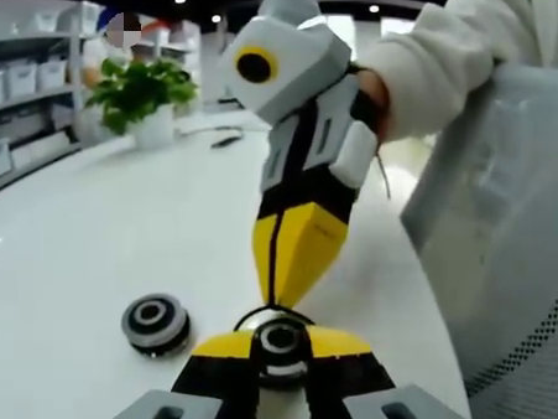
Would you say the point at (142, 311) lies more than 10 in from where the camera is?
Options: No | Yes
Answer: No
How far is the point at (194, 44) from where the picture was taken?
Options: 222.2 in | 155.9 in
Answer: 155.9 in
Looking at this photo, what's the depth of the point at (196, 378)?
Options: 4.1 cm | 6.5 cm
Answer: 6.5 cm
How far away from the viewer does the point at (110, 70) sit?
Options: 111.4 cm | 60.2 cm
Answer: 60.2 cm
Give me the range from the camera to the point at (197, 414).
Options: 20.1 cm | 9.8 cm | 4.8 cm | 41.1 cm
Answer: 4.8 cm
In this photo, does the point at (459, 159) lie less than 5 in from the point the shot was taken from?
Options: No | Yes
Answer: No
